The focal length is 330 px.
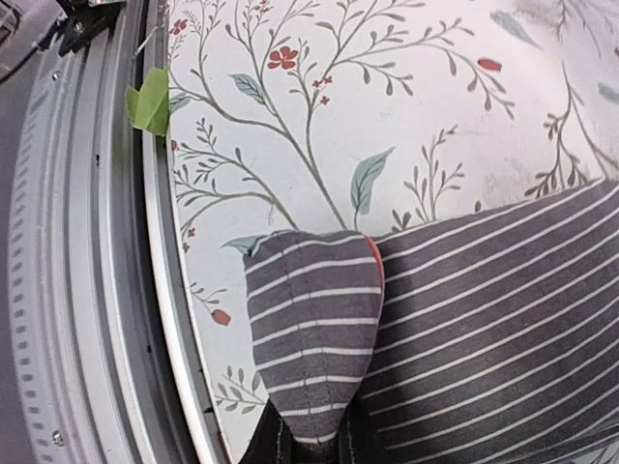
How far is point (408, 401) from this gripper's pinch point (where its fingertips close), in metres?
0.03

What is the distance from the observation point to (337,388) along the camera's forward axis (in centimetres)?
7.0

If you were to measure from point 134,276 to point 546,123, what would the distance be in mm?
207

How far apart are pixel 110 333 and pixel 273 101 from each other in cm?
13.6

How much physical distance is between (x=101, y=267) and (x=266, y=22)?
0.16 meters

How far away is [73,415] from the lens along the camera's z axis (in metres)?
0.13

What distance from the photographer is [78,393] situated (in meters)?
0.13

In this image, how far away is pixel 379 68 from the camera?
13.0cm

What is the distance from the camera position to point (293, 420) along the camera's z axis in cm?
6.9

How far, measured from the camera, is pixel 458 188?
0.11 meters

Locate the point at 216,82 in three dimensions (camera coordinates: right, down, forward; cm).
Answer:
(-4.8, -7.5, 15.1)

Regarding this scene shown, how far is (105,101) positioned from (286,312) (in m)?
0.19

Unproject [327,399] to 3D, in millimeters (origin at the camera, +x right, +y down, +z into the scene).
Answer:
(4, 39, 69)

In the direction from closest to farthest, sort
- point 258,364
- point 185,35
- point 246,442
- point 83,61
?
1. point 258,364
2. point 246,442
3. point 185,35
4. point 83,61

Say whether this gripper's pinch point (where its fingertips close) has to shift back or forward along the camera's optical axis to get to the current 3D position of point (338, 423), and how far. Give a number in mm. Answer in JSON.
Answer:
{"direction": "back", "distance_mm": 25}

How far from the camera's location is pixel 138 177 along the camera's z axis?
0.571ft

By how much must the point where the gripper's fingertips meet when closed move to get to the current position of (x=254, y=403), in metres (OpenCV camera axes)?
(-0.023, 0.013, 0.019)

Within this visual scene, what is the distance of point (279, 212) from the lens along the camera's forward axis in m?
0.13

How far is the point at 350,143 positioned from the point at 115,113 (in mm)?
151

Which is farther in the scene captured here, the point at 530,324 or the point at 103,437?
the point at 103,437

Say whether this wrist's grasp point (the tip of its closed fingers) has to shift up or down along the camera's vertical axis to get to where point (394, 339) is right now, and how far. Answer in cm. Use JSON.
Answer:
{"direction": "up", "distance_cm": 1.8}

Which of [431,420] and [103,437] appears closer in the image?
[431,420]

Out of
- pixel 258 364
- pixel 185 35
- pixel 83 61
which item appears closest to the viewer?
pixel 258 364

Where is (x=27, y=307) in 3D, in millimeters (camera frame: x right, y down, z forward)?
(-186, 51, 156)

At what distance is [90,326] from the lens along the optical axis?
140 mm

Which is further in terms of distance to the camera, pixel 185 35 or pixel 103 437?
pixel 185 35

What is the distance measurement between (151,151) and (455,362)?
186mm
